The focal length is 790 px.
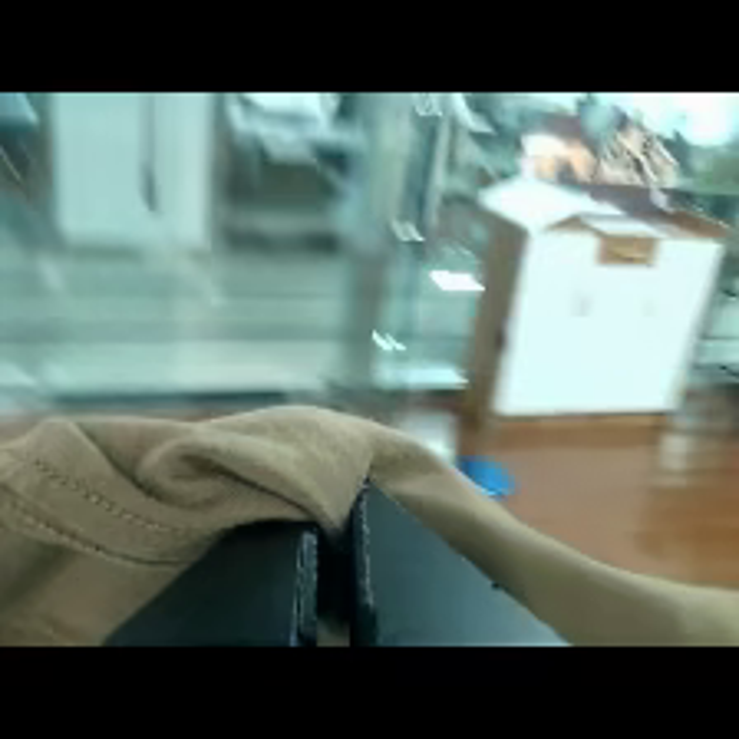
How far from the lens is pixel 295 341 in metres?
2.358

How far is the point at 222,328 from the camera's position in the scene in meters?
2.296

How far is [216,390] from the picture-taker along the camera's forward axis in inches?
91.86

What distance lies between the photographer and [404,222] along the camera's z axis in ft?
7.284

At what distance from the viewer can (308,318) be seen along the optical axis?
2.336 m

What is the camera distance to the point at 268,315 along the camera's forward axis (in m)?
2.312
